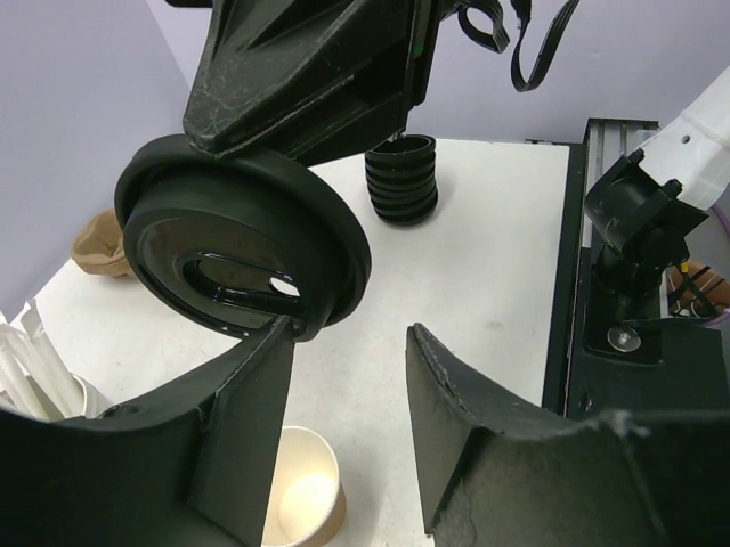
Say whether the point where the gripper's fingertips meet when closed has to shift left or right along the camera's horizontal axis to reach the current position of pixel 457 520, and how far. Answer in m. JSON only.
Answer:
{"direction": "right", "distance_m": 0.019}

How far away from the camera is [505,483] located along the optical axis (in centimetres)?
5.2

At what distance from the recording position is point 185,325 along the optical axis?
0.567m

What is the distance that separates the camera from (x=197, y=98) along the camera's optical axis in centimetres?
12.7

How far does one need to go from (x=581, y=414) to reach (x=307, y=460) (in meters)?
0.258

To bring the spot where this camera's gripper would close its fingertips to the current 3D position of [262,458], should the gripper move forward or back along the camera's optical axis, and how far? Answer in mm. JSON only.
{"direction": "back", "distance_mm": 39}

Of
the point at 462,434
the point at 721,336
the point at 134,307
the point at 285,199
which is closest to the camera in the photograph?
the point at 462,434

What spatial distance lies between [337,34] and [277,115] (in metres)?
0.030

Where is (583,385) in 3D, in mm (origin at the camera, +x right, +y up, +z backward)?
(213, -104, -430)

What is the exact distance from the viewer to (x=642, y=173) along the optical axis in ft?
1.248

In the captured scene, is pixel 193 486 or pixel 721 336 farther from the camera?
pixel 721 336

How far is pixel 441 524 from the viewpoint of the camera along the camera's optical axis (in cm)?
8.2

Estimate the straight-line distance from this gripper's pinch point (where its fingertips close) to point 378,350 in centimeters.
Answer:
35.1

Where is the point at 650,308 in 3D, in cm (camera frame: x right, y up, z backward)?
(29.8, -3.1, -45.9)

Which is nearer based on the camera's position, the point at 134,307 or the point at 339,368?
the point at 339,368

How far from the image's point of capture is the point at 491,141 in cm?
69.2

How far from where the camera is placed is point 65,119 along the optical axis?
2.185 ft

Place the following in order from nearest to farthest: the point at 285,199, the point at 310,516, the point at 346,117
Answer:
the point at 285,199, the point at 346,117, the point at 310,516

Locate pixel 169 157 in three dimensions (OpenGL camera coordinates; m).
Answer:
(-0.054, 0.034, -0.124)

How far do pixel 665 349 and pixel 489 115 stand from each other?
44.1cm

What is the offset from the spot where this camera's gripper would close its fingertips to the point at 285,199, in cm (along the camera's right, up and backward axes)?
(-1.7, 4.0, 2.0)

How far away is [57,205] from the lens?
0.678 meters

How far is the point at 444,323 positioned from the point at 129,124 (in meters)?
0.648

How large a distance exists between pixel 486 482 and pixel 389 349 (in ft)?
1.463

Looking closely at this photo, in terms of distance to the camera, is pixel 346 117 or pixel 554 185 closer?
pixel 346 117

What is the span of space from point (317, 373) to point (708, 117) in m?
0.414

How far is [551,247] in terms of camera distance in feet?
1.774
